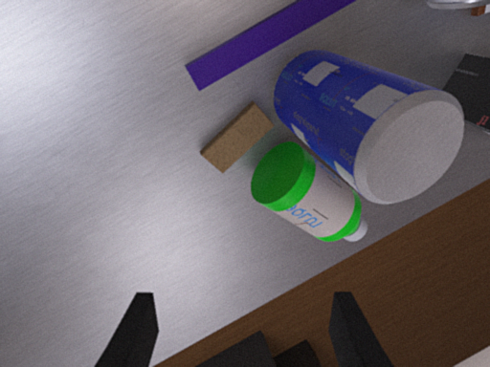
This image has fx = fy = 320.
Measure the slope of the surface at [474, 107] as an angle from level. 90 degrees.
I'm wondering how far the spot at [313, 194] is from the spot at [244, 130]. 7.5 centimetres.
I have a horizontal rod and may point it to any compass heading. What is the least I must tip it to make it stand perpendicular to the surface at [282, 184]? 0 degrees.
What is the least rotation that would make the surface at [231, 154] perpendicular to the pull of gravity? 0 degrees.
